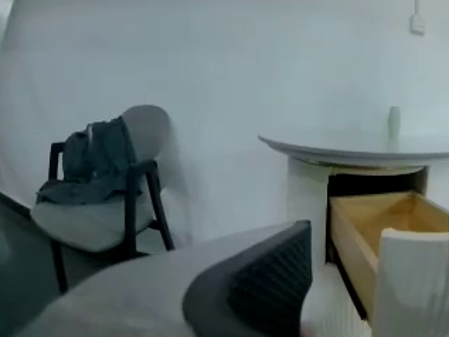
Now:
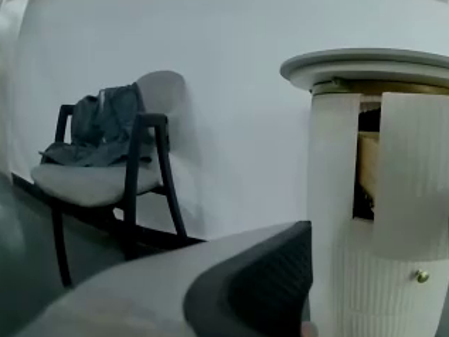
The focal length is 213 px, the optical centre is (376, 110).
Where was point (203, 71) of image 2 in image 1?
[186, 107]
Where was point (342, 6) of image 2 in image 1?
[319, 42]
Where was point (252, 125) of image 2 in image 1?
[235, 159]
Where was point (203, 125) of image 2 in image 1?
[188, 159]
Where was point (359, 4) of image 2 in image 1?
[336, 41]
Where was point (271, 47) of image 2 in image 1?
[251, 84]
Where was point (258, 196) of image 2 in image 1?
[243, 223]
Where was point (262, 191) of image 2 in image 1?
[246, 220]
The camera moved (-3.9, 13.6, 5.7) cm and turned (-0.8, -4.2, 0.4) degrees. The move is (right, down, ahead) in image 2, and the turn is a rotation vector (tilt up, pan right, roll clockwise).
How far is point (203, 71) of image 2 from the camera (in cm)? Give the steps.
In image 1: (186, 107)
Lens distortion: too large to triangulate
Depth ≈ 70.0 cm
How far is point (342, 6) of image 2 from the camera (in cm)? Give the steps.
In image 1: (319, 42)
Lens distortion: too large to triangulate
Depth ≈ 85.0 cm
